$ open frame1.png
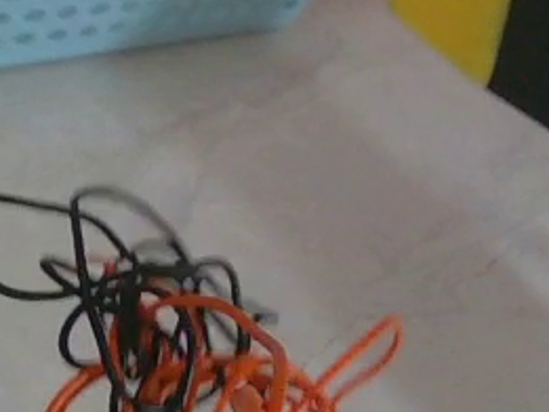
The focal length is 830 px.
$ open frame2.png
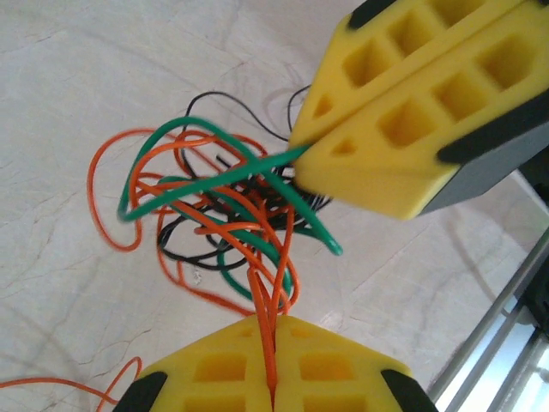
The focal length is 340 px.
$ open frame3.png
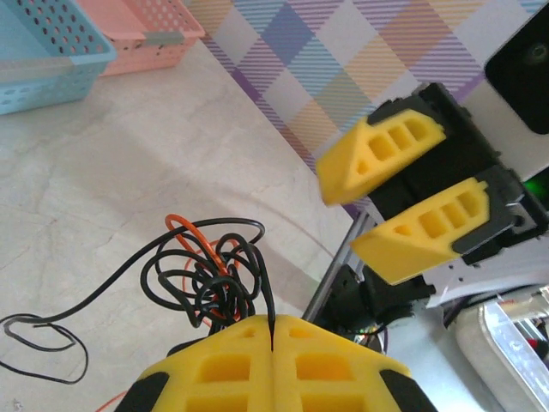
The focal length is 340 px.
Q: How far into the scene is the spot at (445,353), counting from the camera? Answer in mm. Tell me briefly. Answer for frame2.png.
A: Depth: 258 millimetres.
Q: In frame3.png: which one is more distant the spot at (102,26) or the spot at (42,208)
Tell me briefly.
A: Looks like the spot at (102,26).
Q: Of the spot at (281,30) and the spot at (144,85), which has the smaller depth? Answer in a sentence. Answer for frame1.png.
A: It's the spot at (144,85).
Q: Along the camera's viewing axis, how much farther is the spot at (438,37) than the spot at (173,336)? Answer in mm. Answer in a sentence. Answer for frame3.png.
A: The spot at (438,37) sits 242 millimetres further back.
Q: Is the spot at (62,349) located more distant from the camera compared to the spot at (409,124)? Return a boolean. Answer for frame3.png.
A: True
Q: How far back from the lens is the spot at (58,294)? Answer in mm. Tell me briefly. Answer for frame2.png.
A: 168 millimetres, roughly.
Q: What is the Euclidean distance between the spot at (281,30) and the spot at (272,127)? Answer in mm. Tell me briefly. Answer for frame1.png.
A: Roughly 69 millimetres.
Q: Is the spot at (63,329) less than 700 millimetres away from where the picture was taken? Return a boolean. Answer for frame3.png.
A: True
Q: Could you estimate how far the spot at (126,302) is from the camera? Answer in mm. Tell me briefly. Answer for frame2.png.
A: Around 180 millimetres.
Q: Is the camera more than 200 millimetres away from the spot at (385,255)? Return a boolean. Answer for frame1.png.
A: True
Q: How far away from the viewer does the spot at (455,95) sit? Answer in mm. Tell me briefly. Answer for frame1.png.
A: Maybe 491 millimetres.
